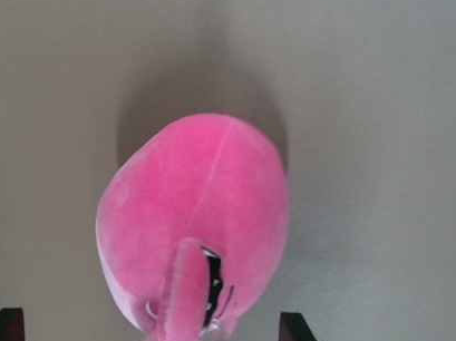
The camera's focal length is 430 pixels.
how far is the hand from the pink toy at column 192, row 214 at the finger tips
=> 4.5in
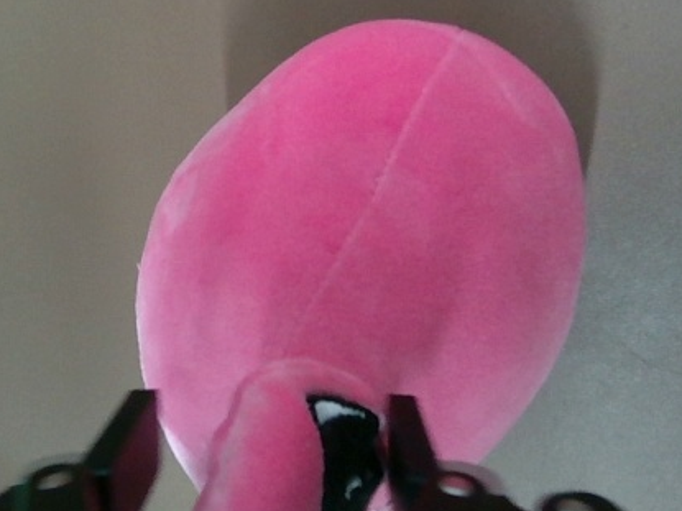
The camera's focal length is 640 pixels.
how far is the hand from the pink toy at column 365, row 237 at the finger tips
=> 2.4in
